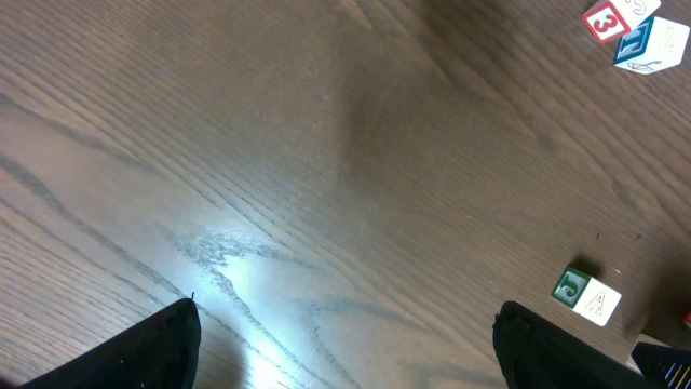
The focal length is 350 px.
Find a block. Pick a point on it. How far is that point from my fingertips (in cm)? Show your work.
Where the fingertips would meet: pixel (345, 319), depth: about 9.5 cm
Block: pixel (591, 298), depth: about 26.9 cm
Forward = object depth - fingertip depth = 26.9 - 9.5 = 17.4 cm
Right of the fingertips: about 18.9 cm
Down from the fingertips: about 4.7 cm
Total distance = sqrt(forward^2 + right^2 + down^2) = sqrt(17.4^2 + 18.9^2 + 4.7^2) = 26.1 cm
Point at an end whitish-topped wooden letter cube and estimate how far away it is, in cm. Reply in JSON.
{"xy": [612, 16], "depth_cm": 26.3}
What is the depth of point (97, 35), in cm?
25.5
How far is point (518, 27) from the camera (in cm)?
28.0
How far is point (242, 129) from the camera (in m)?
0.27
